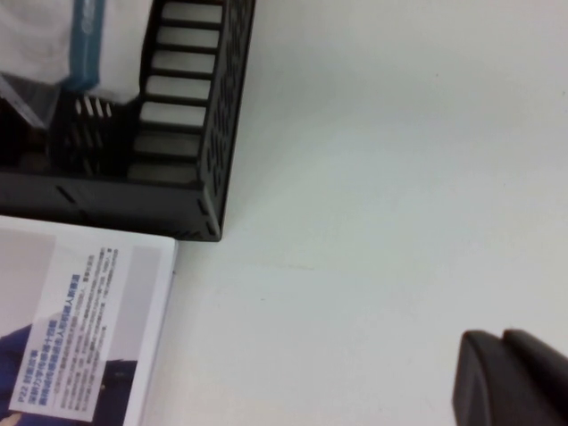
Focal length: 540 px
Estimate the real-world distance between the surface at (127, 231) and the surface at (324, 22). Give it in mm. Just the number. 238
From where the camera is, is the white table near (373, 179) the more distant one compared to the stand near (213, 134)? yes
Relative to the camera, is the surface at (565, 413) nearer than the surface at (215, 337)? yes
